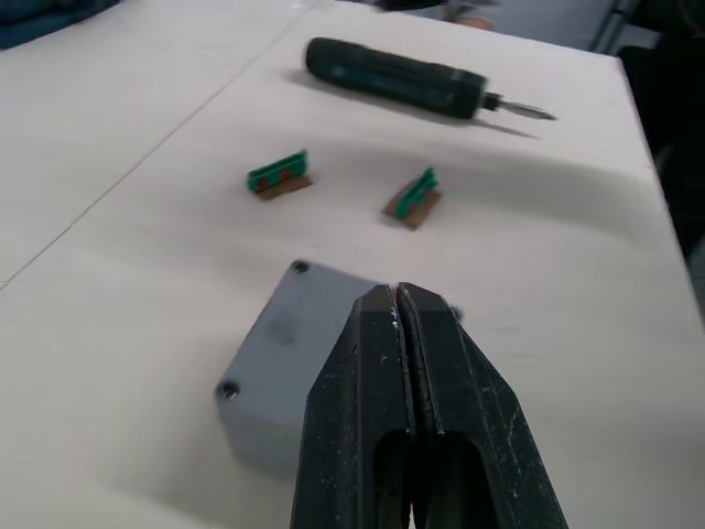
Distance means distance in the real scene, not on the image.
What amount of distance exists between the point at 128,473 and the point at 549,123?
0.405 metres

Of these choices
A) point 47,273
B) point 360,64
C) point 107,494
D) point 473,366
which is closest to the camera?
point 473,366

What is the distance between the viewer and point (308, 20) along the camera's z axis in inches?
19.85

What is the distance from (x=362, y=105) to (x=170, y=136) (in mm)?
165

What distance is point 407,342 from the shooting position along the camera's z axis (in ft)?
0.235

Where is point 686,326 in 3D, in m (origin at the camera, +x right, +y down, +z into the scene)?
(0.192, 0.037, 0.244)

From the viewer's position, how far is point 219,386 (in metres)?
0.139

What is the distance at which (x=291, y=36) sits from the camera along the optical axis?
46.8 cm

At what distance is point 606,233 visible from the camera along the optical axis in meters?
0.293

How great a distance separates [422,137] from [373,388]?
0.323 m

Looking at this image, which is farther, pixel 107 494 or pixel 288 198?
pixel 288 198

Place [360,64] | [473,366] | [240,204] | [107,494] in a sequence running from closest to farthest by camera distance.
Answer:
[473,366]
[107,494]
[240,204]
[360,64]

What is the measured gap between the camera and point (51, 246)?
239 millimetres

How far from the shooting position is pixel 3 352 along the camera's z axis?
0.635ft

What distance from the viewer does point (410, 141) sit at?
0.348 metres

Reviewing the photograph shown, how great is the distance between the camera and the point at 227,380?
0.458 ft

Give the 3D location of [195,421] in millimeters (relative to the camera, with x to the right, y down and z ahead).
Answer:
(-65, 66, 177)

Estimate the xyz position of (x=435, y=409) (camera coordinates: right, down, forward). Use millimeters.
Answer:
(11, 20, 58)

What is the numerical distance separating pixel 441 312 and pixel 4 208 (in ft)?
0.958

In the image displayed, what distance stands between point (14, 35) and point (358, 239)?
403 millimetres

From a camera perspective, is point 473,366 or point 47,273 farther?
point 47,273

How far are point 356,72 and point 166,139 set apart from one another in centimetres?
16.9
